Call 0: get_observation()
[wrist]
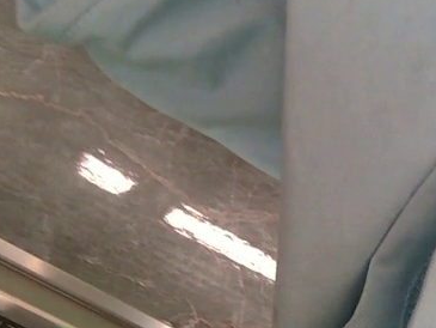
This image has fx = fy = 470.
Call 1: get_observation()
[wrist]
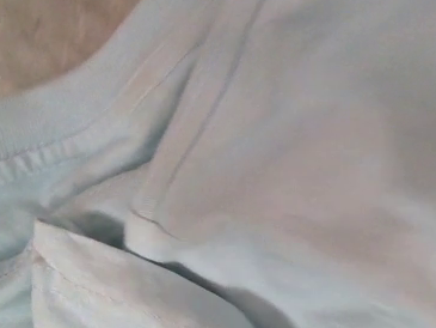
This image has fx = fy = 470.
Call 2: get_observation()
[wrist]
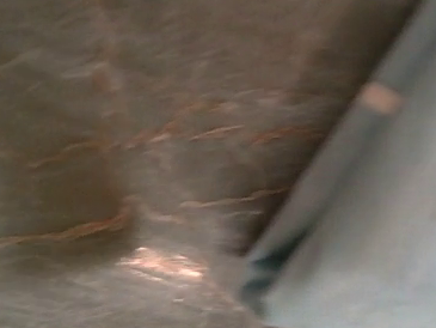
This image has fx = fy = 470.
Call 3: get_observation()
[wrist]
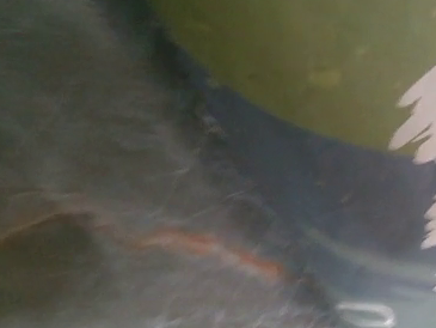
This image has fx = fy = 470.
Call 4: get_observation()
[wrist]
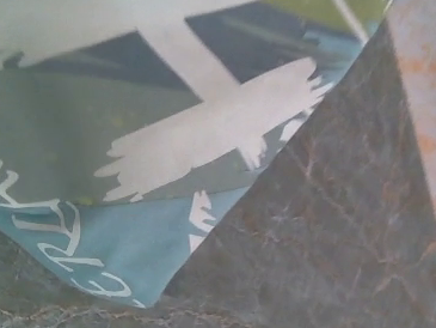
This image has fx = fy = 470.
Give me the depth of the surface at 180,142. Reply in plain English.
Depth: 5.8 inches.
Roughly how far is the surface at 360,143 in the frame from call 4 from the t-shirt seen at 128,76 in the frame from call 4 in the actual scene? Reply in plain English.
It's about 7.1 inches.
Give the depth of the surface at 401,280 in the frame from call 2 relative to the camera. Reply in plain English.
4.5 inches.
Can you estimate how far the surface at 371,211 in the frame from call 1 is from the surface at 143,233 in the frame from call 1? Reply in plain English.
Close to 2.8 inches.
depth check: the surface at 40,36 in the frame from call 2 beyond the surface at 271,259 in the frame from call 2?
no
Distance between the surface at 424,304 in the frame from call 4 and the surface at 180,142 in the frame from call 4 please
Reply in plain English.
Around 13.2 inches.
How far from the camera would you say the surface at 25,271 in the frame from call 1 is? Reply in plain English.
It's 6.2 inches away.
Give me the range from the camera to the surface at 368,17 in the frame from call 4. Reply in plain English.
Roughly 8.4 inches.
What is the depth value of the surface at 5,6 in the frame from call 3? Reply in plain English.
3.1 inches from the camera.
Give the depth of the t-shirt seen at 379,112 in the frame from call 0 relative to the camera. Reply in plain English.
Maybe 6.1 inches.
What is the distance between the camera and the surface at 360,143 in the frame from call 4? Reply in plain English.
Approximately 11.1 inches.
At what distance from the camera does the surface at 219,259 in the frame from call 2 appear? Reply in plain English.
Roughly 4.6 inches.
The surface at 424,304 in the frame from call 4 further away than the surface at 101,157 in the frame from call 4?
yes
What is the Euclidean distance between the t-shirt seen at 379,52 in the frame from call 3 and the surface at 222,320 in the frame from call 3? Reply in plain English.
3.9 inches
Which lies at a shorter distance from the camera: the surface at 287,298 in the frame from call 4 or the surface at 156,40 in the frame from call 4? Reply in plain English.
The surface at 156,40 in the frame from call 4 is the nearer one.
